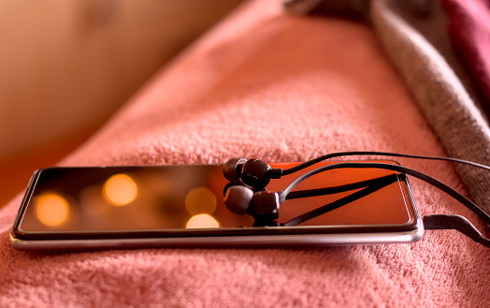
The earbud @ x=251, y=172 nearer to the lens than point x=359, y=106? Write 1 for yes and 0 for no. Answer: 1
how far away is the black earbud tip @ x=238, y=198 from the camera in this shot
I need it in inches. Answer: 10 inches.
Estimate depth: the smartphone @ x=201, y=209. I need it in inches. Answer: 11 inches.
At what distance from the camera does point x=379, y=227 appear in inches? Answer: 10 inches.
